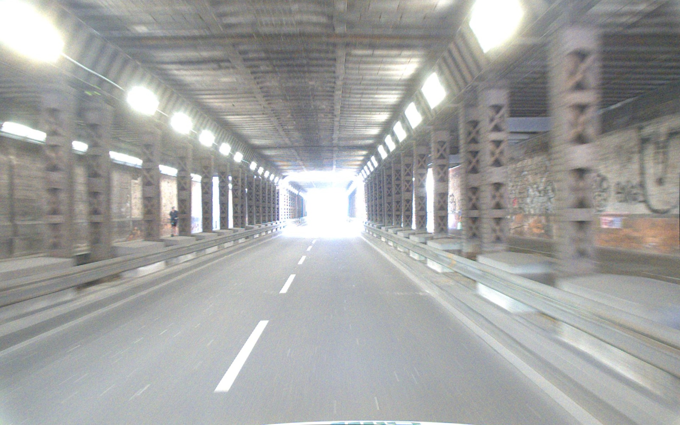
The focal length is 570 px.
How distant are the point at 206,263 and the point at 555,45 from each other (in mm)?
12893

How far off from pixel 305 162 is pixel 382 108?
67.5ft

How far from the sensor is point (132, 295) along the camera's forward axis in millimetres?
11026

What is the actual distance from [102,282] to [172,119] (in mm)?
6054

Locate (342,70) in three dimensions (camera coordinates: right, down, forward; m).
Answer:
(-0.07, -3.18, 13.79)

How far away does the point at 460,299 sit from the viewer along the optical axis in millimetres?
9306

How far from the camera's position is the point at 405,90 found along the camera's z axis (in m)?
16.0

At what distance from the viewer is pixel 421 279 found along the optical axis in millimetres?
13225

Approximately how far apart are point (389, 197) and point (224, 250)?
10115 millimetres

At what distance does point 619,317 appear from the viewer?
4759 mm

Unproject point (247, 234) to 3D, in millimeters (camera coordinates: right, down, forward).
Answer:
(-4884, 1228, 28311)

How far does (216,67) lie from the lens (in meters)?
13.0

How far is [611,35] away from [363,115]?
14203 mm

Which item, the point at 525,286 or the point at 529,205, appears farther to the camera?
the point at 529,205

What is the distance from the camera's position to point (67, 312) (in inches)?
330

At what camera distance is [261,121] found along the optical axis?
21143 mm

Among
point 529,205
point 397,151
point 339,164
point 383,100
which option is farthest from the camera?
point 339,164

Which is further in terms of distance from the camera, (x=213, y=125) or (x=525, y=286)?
(x=213, y=125)

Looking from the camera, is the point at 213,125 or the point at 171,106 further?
the point at 213,125

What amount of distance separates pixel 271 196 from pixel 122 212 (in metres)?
16.0

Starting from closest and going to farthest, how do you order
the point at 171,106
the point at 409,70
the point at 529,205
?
1. the point at 409,70
2. the point at 171,106
3. the point at 529,205

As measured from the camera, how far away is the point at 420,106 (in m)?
16.4

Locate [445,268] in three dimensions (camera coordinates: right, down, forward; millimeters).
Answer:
(2250, 1285, 12833)
